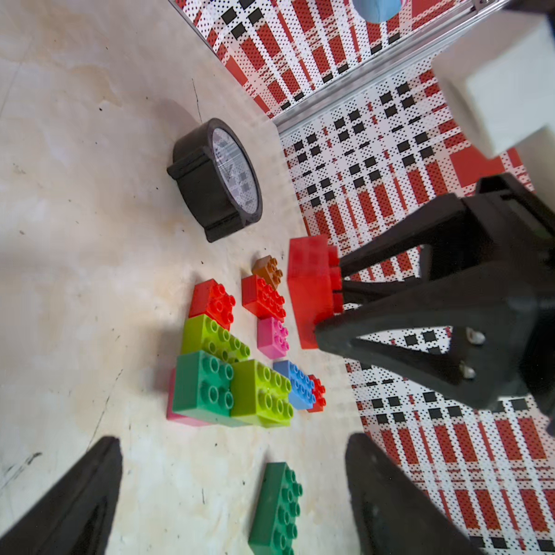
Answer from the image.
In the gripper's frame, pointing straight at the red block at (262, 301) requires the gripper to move down.
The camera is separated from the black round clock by 27cm.
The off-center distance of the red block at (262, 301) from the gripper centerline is 3cm right.
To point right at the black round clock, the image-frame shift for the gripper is up.
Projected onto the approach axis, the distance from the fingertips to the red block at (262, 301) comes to 22cm.
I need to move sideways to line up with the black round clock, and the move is 2cm left.
